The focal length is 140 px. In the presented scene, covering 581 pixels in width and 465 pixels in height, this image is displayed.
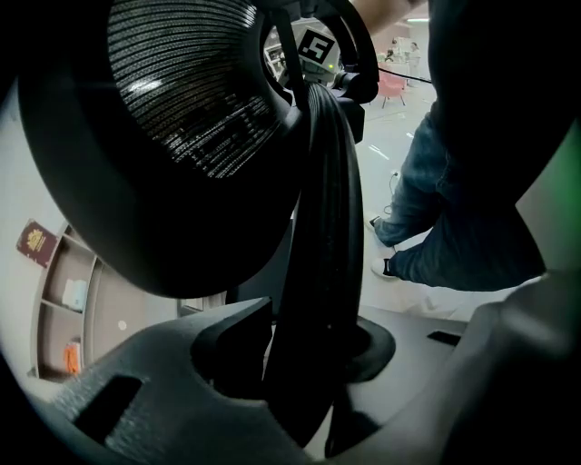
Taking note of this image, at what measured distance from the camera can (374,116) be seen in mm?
1727

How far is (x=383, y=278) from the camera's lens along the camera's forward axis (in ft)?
2.640

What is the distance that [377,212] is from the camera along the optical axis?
1.071m

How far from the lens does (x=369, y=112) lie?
6.019 ft

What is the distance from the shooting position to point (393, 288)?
74.8cm

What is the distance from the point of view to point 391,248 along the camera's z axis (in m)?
0.890

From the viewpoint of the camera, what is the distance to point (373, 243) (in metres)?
0.953

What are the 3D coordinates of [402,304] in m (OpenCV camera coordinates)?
(0.725, 0.486, 0.674)

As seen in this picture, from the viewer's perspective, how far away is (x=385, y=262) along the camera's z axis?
2.738ft

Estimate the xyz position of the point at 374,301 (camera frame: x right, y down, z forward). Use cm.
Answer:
(55.7, 48.0, 76.4)

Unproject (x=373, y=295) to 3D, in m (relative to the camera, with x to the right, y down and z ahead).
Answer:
(0.556, 0.442, 0.784)

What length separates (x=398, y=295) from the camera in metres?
0.714
